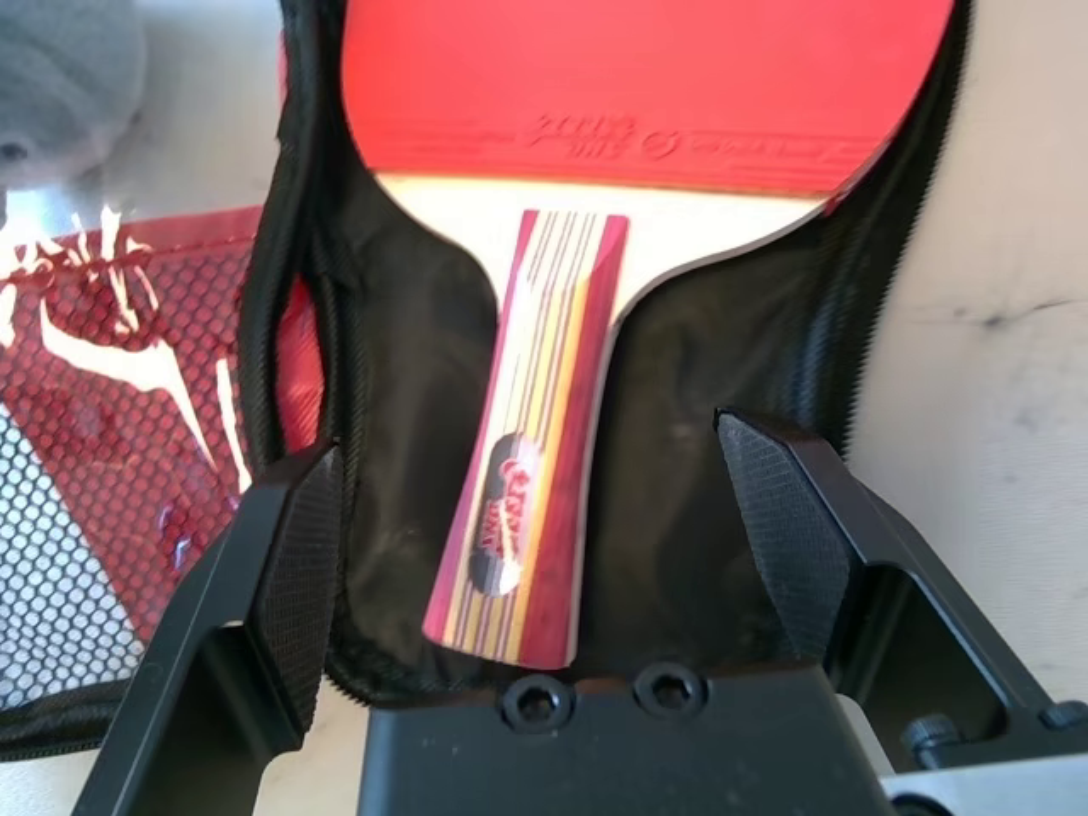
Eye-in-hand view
Along its longest axis, how long is the dark oval label, in centimeters?
3.6

How far should the jaws open to grab the dark oval label, in centimeters?
1.1

the depth at the grey plush charm, in centimeters?
19.6

